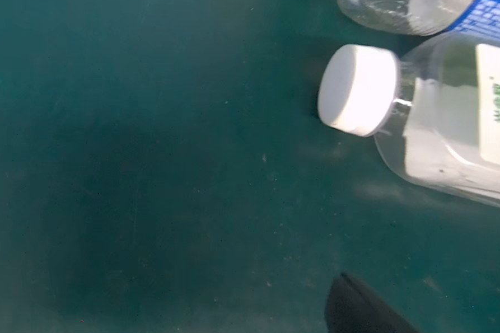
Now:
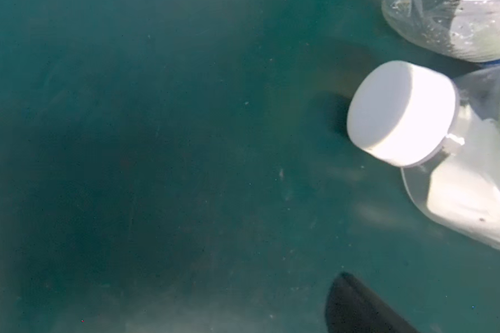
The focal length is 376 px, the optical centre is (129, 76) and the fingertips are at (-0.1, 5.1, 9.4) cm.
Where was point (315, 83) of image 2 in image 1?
[288, 76]
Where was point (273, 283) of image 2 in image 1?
[267, 255]
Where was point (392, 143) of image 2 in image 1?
[349, 115]
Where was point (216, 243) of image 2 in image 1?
[212, 225]
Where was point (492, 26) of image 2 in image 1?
[427, 1]
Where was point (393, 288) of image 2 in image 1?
[383, 249]
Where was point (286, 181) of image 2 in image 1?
[270, 164]
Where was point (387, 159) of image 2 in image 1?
[352, 130]
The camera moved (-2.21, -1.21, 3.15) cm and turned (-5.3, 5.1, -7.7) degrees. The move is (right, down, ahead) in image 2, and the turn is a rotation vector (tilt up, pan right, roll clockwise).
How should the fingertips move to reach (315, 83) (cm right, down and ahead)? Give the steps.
Match in image 1: (288, 76)
Lens distortion: small
Without the rotation = (288, 76) rotated by (5.3, -5.1, 7.7) degrees = (251, 60)
Disparity in x = 251 − 315 = -64 px
Pixels from centre = 251 − 129 = 122 px
Depth = (focal length × move right − pixels from centre × move ahead) ÷ disparity = (376 × (-2.21) − 122 × 3.15) ÷ (-64) = (-830.96 − 384.3) ÷ (-64) = -1215.26 ÷ (-64) = 19.0 cm
Right of the camera = (x − centre x) × depth ÷ focal length = (315 − 129) × 19.0 ÷ 376 = 9.4 cm
Down from the camera = (y − centre y) × depth ÷ focal length = (83 − 76) × 19.0 ÷ 376 = 0.4 cm
From the fingertips = (right, down, depth) − fingertips = (9.4, 0.4, 19.0) − (-0.1, 5.1, 9.4) = (9.5, -4.7, 9.6) cm
Between the fingers? no
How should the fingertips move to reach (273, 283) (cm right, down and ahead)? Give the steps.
Match in image 1: (267, 255)
Lens distortion: small
Without the rotation = (267, 255) rotated by (5.3, -5.1, 7.7) degrees = (205, 224)
Disparity in x = 205 − 273 = -68 px
Pixels from centre = 205 − 129 = 76 px
Depth = (focal length × move right − pixels from centre × move ahead) ÷ disparity = (376 × (-2.21) − 76 × 3.15) ÷ (-68) = (-830.96 − 239.4) ÷ (-68) = -1070.36 ÷ (-68) = 15.7 cm
Right of the camera ≈ 6.0 cm
Down from the camera ≈ 8.0 cm
From the fingertips = (right, down, depth) − fingertips = (6.0, 8.0, 15.7) − (-0.1, 5.1, 9.4) = (6.1, 2.9, 6.3) cm
Between the fingers? no
